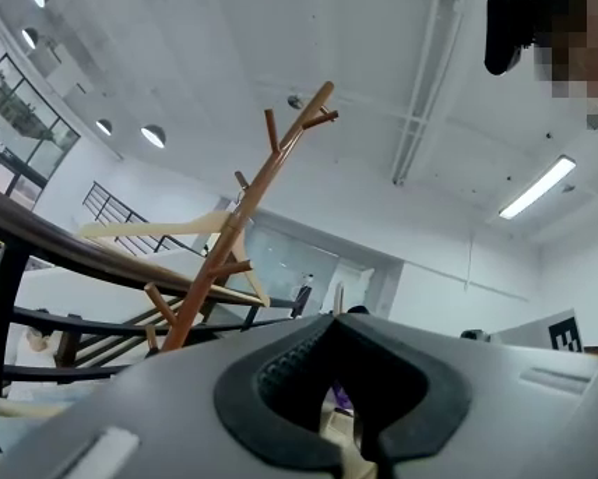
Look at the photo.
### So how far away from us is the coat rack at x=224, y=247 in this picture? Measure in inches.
15.5 inches

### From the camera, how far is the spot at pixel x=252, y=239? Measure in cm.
462.6 centimetres

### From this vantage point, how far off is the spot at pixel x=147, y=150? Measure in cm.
451.2 centimetres

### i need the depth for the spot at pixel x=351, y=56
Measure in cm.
181.6 centimetres

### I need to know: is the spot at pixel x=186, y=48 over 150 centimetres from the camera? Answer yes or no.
yes

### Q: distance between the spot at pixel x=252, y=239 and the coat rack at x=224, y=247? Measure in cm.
432.2 centimetres

